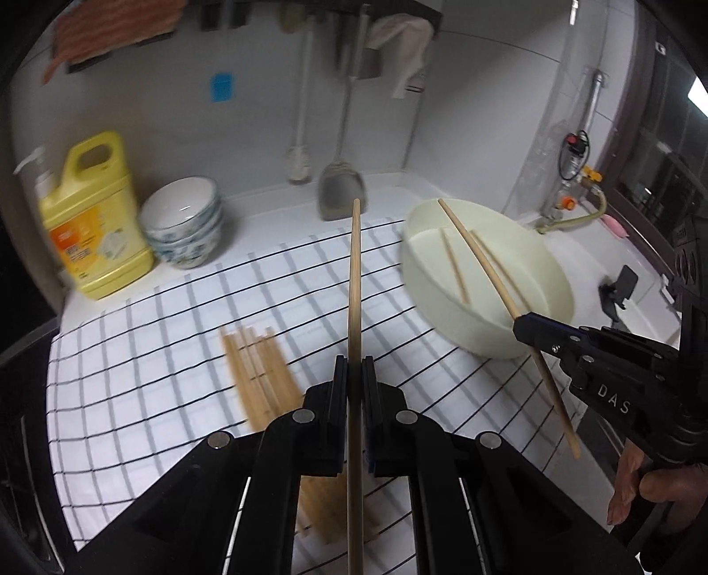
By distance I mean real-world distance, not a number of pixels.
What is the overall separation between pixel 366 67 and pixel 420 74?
11.0cm

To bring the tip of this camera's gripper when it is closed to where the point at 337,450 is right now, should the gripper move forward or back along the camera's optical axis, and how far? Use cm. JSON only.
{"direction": "back", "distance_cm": 6.3}

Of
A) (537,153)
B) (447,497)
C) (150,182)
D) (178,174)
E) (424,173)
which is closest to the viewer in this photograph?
(447,497)

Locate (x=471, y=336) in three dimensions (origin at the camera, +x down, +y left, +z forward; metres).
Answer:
(0.046, -0.132, 0.283)

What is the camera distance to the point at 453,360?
0.305 meters

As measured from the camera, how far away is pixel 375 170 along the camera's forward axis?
21.58 inches

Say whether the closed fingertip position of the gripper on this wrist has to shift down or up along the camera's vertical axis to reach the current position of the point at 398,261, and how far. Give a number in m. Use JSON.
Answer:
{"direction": "up", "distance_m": 0.087}

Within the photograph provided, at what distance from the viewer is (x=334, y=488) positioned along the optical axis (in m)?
0.193

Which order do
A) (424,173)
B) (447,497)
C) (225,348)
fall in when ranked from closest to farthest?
(447,497) < (225,348) < (424,173)

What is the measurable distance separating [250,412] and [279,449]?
0.197 meters

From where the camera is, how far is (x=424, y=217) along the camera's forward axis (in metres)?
0.419

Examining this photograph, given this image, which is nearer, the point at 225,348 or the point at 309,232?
the point at 225,348

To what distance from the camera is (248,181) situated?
403 mm

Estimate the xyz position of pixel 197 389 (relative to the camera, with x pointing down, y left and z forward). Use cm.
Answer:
(9.6, 15.9, 23.2)

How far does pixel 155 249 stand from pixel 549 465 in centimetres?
55.9

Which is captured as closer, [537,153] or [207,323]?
[207,323]

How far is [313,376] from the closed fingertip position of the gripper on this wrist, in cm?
15.1

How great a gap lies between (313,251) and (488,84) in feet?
1.441

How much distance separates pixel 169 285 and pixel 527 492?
15.07 inches

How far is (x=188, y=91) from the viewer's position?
23.6 centimetres

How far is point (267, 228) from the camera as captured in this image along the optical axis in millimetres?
424

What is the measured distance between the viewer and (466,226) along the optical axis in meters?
0.460

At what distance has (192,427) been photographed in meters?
0.206

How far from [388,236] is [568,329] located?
1.104ft

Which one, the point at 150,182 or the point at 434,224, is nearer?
the point at 150,182

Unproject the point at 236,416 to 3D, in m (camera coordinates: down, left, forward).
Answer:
(0.115, 0.111, 0.223)

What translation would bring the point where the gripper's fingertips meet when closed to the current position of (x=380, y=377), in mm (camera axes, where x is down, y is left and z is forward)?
(53, -29, 149)
